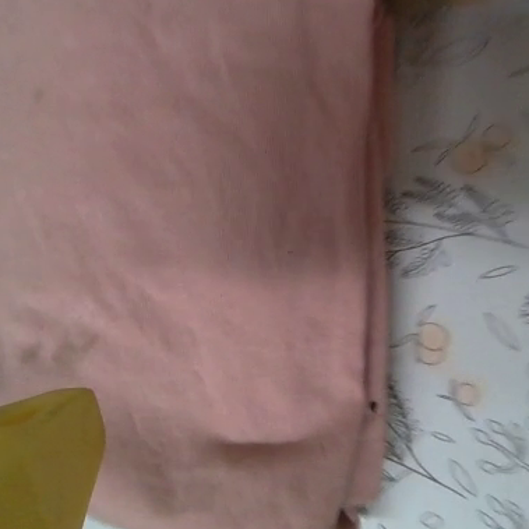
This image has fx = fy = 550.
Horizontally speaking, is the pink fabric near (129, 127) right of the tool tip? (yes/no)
No
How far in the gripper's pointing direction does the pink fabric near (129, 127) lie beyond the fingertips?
10.3cm in the pointing direction.
